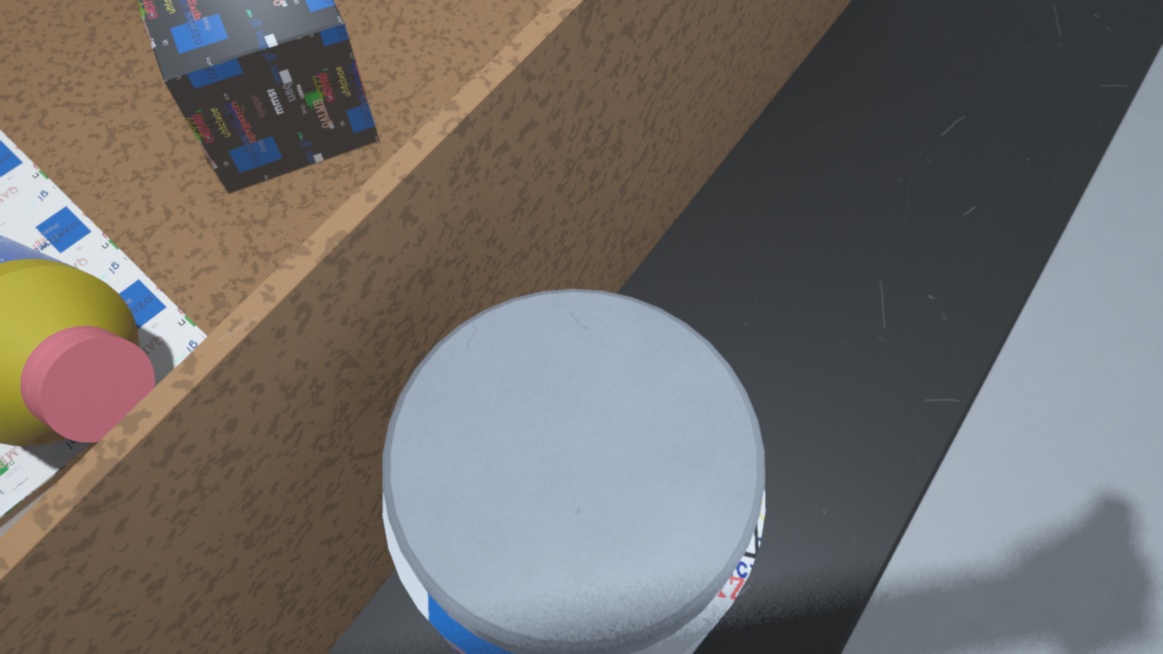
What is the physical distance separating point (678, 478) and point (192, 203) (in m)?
0.288

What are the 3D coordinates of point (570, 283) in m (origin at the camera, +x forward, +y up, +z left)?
(0.305, 0.015, 0.004)

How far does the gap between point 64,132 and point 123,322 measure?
0.598 feet

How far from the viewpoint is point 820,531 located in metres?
0.317

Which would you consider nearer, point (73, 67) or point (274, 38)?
point (274, 38)

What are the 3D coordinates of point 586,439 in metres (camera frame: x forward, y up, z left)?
(0.181, -0.023, -0.001)

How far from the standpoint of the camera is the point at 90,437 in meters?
0.242

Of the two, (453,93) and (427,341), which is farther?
(453,93)

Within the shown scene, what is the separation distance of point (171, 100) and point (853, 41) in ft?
1.064

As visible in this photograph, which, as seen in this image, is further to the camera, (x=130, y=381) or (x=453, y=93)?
(x=453, y=93)

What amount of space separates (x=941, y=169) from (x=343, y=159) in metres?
0.266

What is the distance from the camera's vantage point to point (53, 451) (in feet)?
1.017

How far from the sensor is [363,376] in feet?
0.691

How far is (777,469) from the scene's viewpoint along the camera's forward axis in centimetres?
32.8

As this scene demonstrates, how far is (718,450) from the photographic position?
18.0cm

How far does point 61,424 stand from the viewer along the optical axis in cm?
23.6

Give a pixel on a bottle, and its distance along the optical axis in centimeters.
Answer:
[64, 351], 23.2 centimeters

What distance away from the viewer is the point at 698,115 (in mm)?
328
